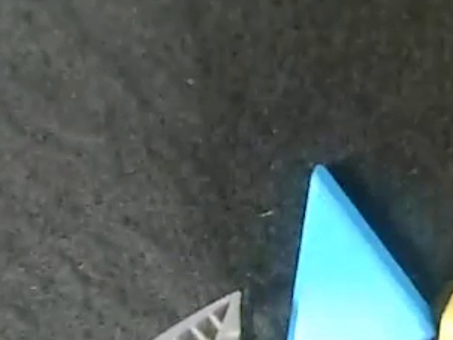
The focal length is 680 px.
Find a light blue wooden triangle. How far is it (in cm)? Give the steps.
Pixel: (344, 295)
Opposite edges: (291, 292), (429, 312)
Size in pixels = sqrt((429 - 291)^2 + (312 - 292)^2) = 139 px
Actual size: about 2.3 cm
Distance = focal length * actual size / size in pixels = 680 * 2.3 / 139 = 11.3 cm
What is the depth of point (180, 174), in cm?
11.4
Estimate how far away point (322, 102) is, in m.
0.11
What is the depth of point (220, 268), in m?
0.12
